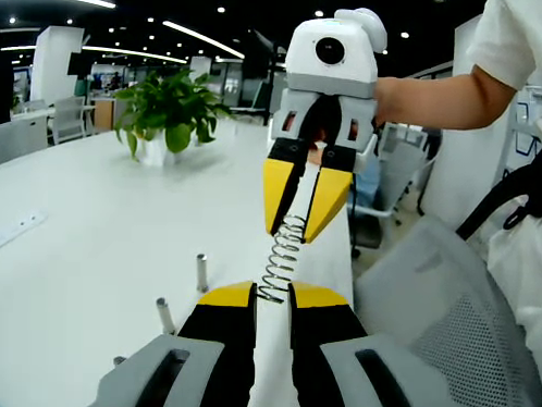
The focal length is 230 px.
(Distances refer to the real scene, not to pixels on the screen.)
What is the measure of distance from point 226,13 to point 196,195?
493.9 cm

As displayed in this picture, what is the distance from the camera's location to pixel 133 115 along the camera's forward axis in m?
0.562

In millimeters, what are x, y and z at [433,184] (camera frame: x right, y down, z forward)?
(2148, -202, 2482)

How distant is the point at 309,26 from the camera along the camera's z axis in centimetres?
13.1

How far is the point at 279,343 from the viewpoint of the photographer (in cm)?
23.0

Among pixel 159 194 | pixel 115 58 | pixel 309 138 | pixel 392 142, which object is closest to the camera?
pixel 309 138

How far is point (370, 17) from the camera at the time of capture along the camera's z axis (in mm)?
129

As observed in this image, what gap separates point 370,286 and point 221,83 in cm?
582.8

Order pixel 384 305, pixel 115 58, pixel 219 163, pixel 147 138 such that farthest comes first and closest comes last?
pixel 115 58 > pixel 219 163 > pixel 147 138 > pixel 384 305

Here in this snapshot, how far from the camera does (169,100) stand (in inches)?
21.05

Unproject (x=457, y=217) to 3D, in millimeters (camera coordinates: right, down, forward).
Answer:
(1997, 197, 1867)

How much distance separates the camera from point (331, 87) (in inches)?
6.54

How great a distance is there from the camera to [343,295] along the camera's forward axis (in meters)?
0.314

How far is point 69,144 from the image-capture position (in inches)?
27.90

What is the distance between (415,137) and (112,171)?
83.52 inches

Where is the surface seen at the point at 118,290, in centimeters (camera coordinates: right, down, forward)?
(-20.0, 12.0, 24.0)

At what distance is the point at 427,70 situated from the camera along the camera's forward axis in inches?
138.67

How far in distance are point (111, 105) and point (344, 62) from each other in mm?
4669

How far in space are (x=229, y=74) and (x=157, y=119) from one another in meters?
5.396

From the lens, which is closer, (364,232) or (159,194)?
(159,194)

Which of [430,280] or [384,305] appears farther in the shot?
[384,305]

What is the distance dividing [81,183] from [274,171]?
1.927 feet

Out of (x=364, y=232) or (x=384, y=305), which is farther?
(x=364, y=232)
